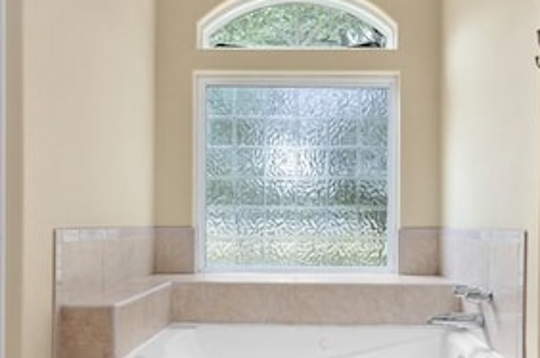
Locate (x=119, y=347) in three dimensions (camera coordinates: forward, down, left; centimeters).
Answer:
(185, 64, 55)

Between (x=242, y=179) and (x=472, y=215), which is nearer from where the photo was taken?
(x=472, y=215)

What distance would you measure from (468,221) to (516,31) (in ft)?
2.92

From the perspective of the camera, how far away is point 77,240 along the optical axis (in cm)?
199

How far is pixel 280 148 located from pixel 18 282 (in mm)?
1778

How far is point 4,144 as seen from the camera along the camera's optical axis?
1.63 meters

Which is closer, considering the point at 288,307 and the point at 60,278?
the point at 60,278

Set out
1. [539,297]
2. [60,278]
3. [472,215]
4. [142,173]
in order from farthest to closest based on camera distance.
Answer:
[142,173]
[472,215]
[60,278]
[539,297]

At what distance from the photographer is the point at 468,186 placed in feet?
7.70

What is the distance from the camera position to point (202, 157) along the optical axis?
10.1ft

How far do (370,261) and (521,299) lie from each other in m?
1.32

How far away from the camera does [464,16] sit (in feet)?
8.18

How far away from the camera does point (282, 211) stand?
304cm

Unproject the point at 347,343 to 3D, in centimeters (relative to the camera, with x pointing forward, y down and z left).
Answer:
(237, 83, -39)

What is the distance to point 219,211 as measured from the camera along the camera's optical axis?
3.06m

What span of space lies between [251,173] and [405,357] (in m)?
1.41

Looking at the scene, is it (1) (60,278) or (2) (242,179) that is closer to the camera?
(1) (60,278)

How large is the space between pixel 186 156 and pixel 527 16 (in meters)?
1.94

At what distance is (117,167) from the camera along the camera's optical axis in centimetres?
244

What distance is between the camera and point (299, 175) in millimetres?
3049

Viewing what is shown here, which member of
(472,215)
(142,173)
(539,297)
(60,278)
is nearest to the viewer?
(539,297)

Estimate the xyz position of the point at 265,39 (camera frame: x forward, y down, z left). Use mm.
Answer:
(3120, -821, 10)

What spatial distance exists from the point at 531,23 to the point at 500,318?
3.60 ft
